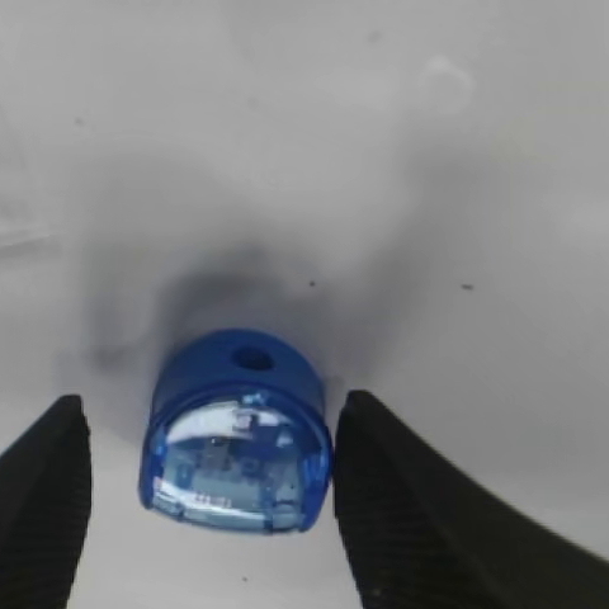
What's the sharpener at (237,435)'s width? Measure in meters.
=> Approximately 0.035 m.
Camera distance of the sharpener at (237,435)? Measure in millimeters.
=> Approximately 115 mm.
